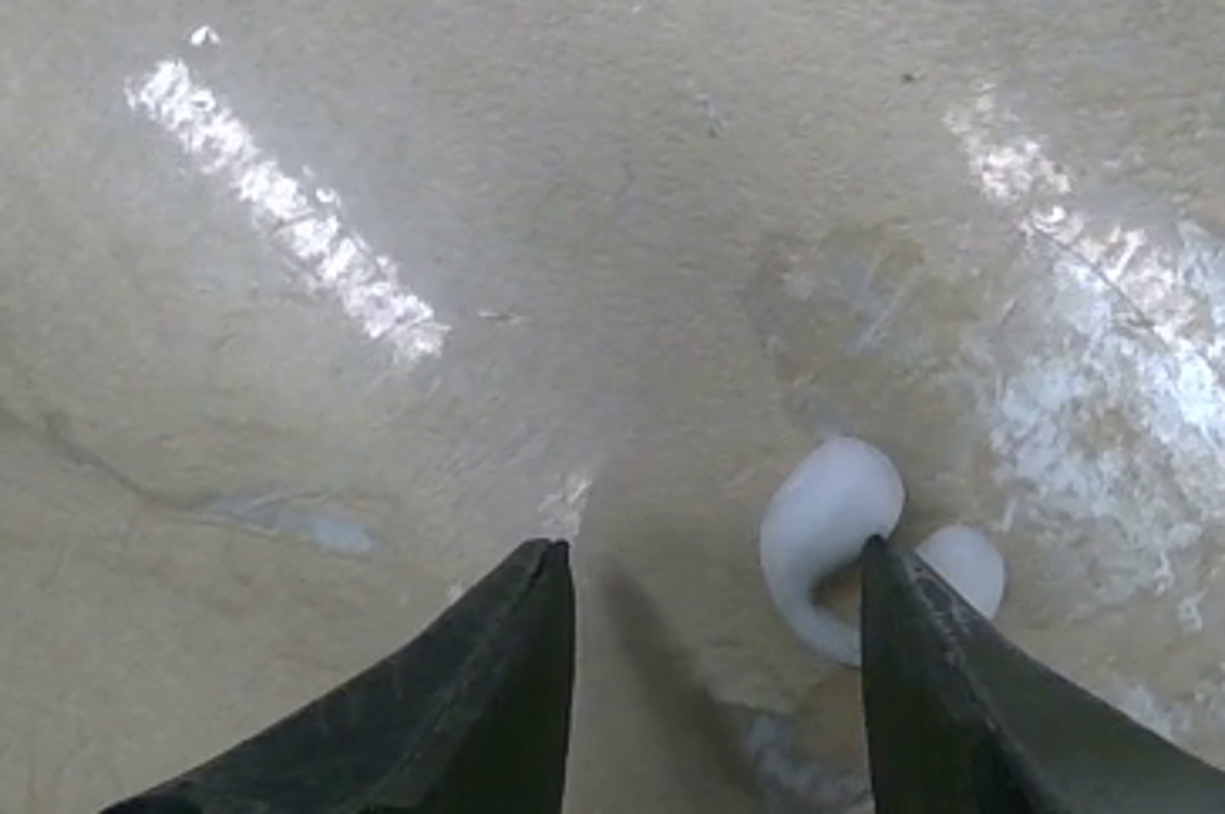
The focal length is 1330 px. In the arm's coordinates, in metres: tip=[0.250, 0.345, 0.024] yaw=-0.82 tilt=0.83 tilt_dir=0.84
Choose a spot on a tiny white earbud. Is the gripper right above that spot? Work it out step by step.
Tiny white earbud: pixel (839, 499)
Spot straight below the gripper: (725, 553)
Offset right in the picture ≈ 0.014 m
Offset up in the picture ≈ 0.008 m
Picture right, in the arm's axes = (cos(yaw), sin(yaw)) = (cos(-0.82), sin(-0.82)) = (0.682, -0.731)
Picture up, in the arm's axes = (-sin(yaw), cos(yaw)) = (0.731, 0.682)
Move = offset right × picture right + offset up × picture up = 0.014 × (0.682, -0.731) + 0.008 × (0.731, 0.682) = (0.015, -0.005) m
Target = tip + move = (0.250, 0.345) + (0.015, -0.005) = (0.265, 0.340) m
Distance to move = √(0.015² + (-0.005)²) = 0.016 m
Lined up (within 0.02 m)? 0.016 < 0.02, so yes
